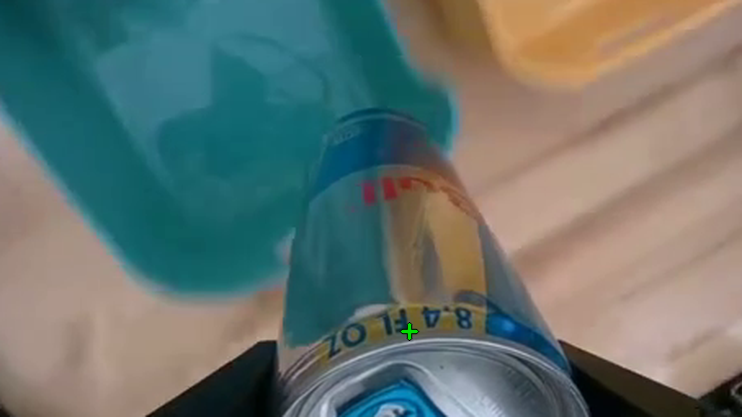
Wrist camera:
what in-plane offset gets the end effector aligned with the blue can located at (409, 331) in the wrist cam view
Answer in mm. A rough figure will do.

left: 4 mm, then up: 22 mm

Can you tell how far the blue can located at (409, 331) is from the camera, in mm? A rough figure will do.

76 mm

